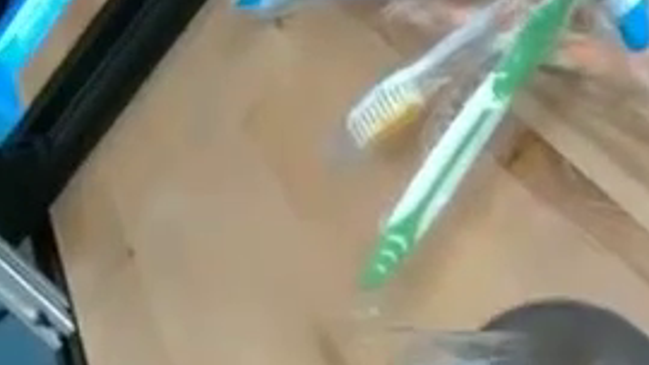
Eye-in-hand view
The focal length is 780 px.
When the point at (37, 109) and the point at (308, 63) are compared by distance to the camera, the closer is the point at (308, 63).
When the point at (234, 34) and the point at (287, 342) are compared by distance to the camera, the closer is the point at (287, 342).
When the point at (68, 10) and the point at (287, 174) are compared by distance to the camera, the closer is the point at (287, 174).
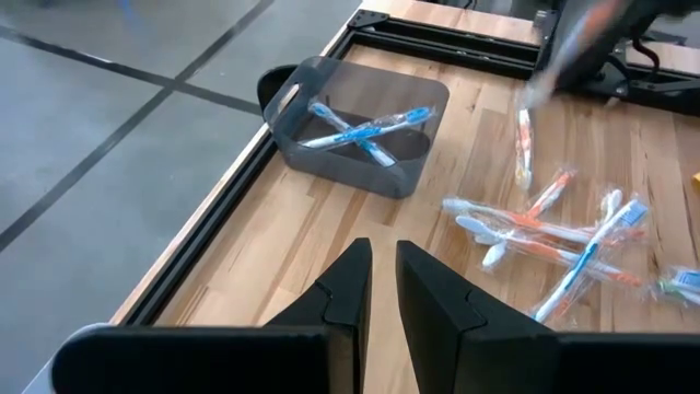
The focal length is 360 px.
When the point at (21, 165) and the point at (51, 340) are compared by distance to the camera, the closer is the point at (51, 340).
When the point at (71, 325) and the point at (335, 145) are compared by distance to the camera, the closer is the point at (335, 145).
